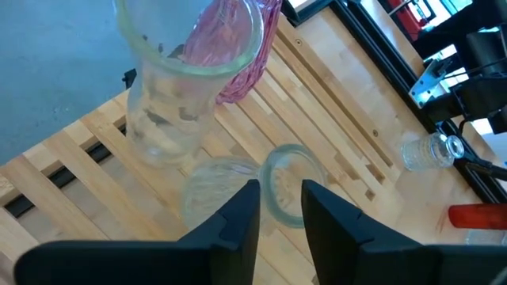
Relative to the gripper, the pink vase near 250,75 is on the left.
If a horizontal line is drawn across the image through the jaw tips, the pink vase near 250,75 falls above it.
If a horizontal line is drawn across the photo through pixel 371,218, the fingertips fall above it.
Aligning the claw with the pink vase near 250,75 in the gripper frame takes 1.5 centimeters left and 3.8 centimeters up.
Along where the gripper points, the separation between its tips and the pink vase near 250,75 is 11.4 centimeters.
